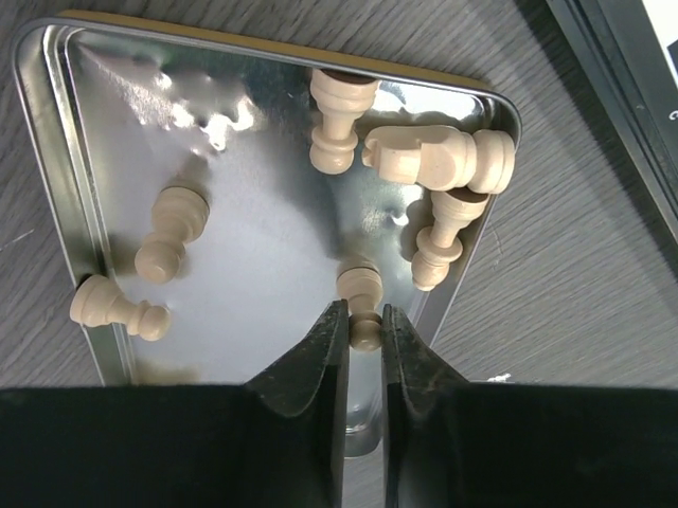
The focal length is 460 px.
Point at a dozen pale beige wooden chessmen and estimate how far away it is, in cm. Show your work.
Pixel: (101, 306)
Edges: (76, 292), (162, 335)
Apparent size = √((162 - 76)² + (335 - 292)²) = 96 px
Actual size ≈ 2.9 cm
Depth = focal length · actual size / apparent size = 460 · 2.9 / 96 = 13.9 cm
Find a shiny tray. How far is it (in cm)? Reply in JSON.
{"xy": [166, 105], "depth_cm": 11.8}
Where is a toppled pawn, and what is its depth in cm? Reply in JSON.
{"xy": [181, 206], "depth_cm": 12.9}
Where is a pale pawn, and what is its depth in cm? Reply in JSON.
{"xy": [459, 205], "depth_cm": 12.7}
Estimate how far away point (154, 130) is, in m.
0.122
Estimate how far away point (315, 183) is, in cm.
13.7
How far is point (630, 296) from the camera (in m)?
0.185
